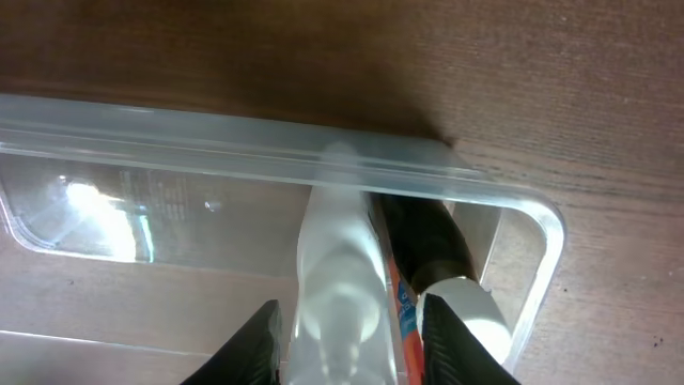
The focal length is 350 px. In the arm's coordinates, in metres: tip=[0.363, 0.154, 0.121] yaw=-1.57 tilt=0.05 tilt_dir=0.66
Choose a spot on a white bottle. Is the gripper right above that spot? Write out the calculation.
White bottle: at (339, 280)
Where the gripper would land: (339, 288)
Offset right in the picture ≈ -0.001 m
Offset up in the picture ≈ 0.001 m
Picture right, in the arm's axes = (cos(yaw), sin(yaw)) = (cos(-1.57), sin(-1.57)) = (0.001, -1.000)
Picture up, in the arm's axes = (-sin(yaw), cos(yaw)) = (1.000, 0.001)
Move = offset right × picture right + offset up × picture up = -0.001 × (0.001, -1.000) + 0.001 × (1.000, 0.001) = (0.001, 0.001) m
Goal = tip + move = (0.363, 0.154) + (0.001, 0.001) = (0.364, 0.155) m
Length of the move = √(0.001² + 0.001²) = 0.001 m
Lined up (within 0.02 m)? 0.001 < 0.02, so yes
